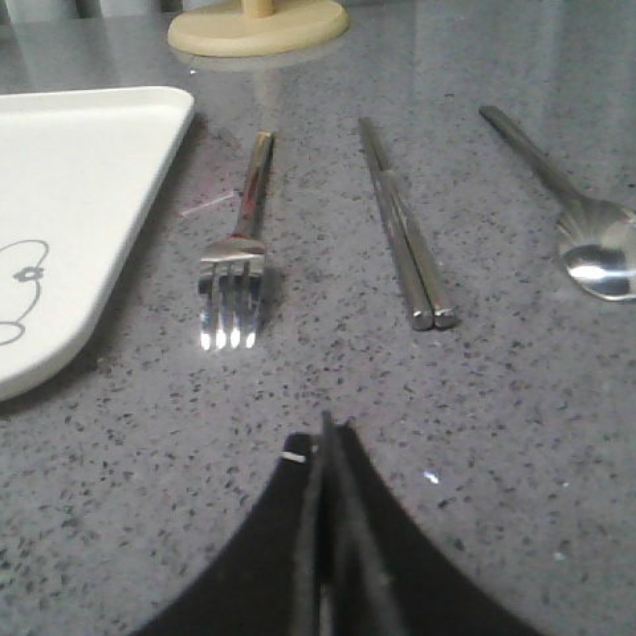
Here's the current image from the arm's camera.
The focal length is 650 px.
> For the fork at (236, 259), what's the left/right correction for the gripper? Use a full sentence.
Laterally, the fork at (236, 259) lies away from the gripper tips by 31 mm to the left.
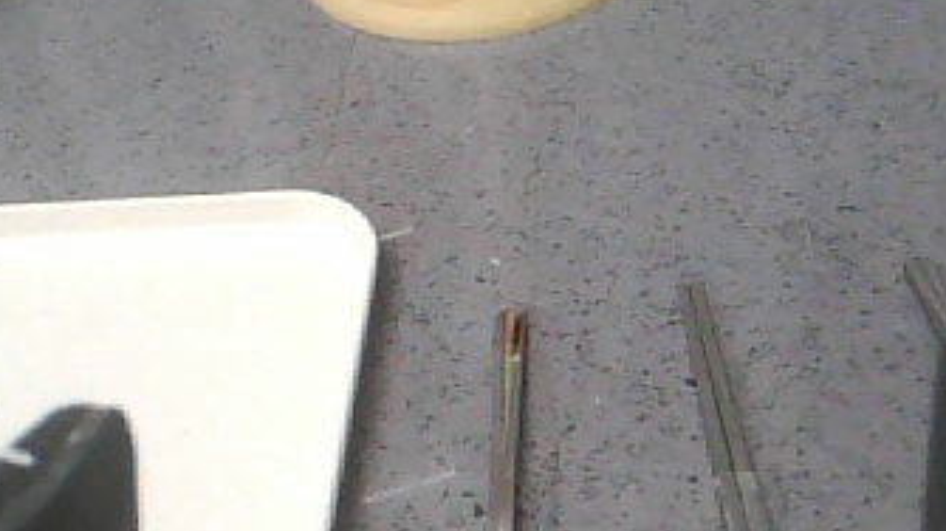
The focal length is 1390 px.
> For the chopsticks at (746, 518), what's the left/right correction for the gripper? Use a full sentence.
Laterally, the chopsticks at (746, 518) lie away from the gripper tips by 54 mm to the right.
